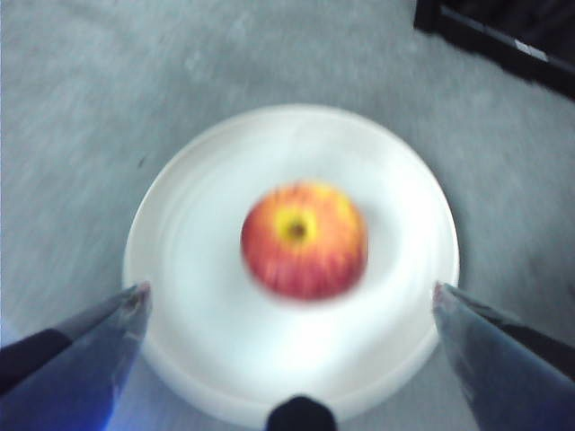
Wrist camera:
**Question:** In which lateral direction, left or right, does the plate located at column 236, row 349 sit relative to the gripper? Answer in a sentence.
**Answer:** In this image, the plate sits on the gripper's left.

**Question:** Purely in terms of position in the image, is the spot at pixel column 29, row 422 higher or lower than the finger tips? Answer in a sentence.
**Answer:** In the image, the spot at pixel column 29, row 422 appears lower than the finger tips.

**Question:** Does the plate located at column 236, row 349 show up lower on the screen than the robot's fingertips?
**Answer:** Yes.

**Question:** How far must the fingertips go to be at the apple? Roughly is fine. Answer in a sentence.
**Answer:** The separation between the fingertips and the apple measures 3 inches.

